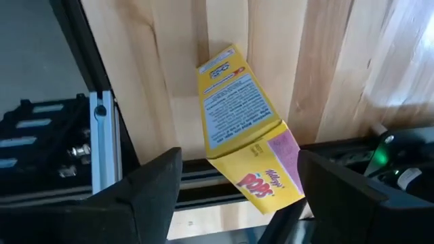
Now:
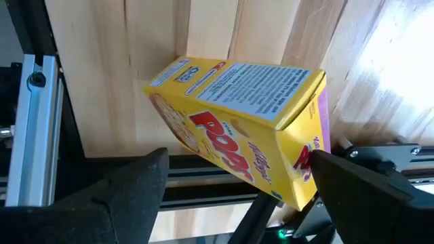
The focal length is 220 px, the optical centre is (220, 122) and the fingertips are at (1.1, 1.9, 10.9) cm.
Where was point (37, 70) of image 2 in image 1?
[99, 103]
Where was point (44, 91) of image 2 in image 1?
[106, 119]
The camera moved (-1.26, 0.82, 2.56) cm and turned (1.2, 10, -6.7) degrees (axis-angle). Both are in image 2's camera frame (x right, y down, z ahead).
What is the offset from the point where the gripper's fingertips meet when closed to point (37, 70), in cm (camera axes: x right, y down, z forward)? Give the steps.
In image 1: (99, 103)
Lens distortion: small
With the camera's turn undone = (99, 103) rotated by (-1.2, -10, 6.7) degrees = (47, 88)
Shift in y = 88 - 70 = 18 px
Pixels from centre = 88 - 122 = -34 px
Depth = (focal length * move down - pixels from centre * move ahead) / shift = (220 * 0.82 - (-34) * 2.56) / 18 = (180.4 - (-87.04)) / 18 = 267.44 / 18 = 14.9 cm
Right of the camera ≈ -12.6 cm
Down from the camera ≈ -3.6 cm
Offset = (right, down, depth) - fingertips = (-12.6, -3.6, 14.9) - (1.1, 1.9, 10.9) = (-13.7, -5.5, 4.0) cm
Between the fingers? no
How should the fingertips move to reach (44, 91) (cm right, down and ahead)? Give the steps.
In image 1: (106, 119)
Lens distortion: small
With the camera's turn undone = (106, 119) rotated by (-1.2, -10, 6.7) degrees = (53, 106)
Shift in y = 106 - 91 = 15 px
Pixels from centre = 106 - 122 = -16 px
Depth = (focal length * move down - pixels from centre * move ahead) / shift = (220 * 0.82 - (-16) * 2.56) / 15 = (180.4 - (-40.96)) / 15 = 221.36 / 15 = 14.8 cm
Right of the camera ≈ -12.1 cm
Down from the camera ≈ -2.1 cm
Offset = (right, down, depth) - fingertips = (-12.1, -2.1, 14.8) - (1.1, 1.9, 10.9) = (-13.2, -4.0, 3.9) cm
Between the fingers? no
